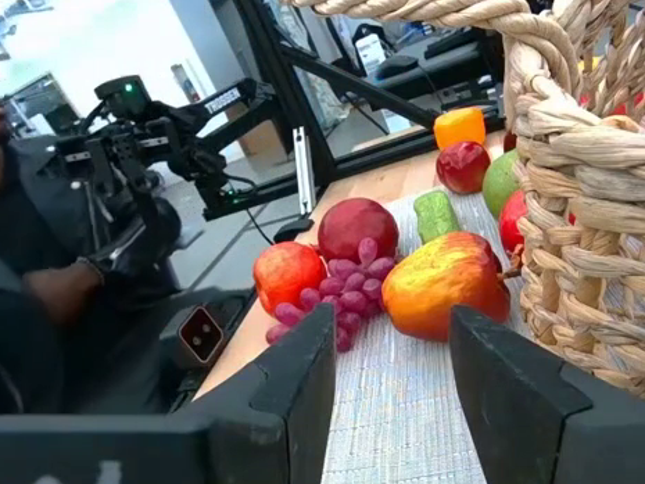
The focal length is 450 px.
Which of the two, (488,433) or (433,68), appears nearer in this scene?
(488,433)

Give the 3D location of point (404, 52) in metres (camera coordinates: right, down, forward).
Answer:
(0.241, -0.556, 1.309)

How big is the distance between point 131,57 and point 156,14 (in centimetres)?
49.3

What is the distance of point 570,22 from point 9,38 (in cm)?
558.2

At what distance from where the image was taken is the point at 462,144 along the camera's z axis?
0.52 meters

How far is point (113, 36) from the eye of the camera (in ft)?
15.11

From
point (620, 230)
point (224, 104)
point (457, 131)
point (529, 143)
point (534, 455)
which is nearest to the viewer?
point (534, 455)

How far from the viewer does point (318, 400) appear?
0.248ft

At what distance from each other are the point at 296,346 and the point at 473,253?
0.24 metres

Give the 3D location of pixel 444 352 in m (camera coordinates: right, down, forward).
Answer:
(0.088, 0.079, 0.318)

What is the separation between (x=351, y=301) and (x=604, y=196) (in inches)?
10.92

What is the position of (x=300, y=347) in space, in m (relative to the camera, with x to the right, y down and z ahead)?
(-0.004, 0.019, 0.081)

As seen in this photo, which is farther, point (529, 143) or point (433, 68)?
point (433, 68)

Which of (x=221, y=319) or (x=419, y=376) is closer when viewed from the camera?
(x=419, y=376)

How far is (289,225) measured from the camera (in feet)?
2.23

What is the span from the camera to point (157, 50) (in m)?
4.70

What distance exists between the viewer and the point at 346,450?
0.29 meters

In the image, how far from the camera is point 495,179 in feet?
1.27

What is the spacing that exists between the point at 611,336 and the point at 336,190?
62.9 cm

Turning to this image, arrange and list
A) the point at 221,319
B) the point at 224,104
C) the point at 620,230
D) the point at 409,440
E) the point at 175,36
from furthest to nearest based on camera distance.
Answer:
the point at 175,36
the point at 224,104
the point at 221,319
the point at 409,440
the point at 620,230

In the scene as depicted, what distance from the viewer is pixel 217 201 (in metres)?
0.91

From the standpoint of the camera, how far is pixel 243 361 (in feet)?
1.40

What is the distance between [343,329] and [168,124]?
530 mm
